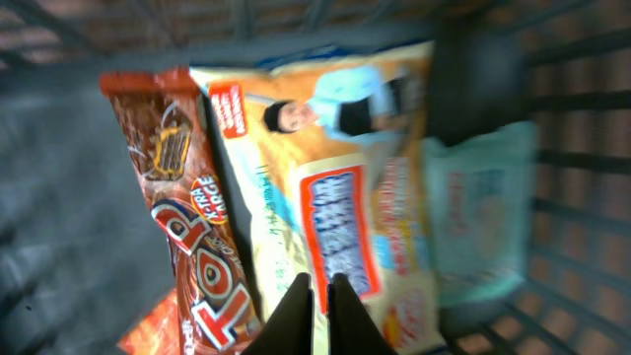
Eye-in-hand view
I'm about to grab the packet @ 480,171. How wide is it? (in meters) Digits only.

0.071

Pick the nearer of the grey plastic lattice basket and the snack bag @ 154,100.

snack bag

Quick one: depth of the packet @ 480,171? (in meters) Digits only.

0.213

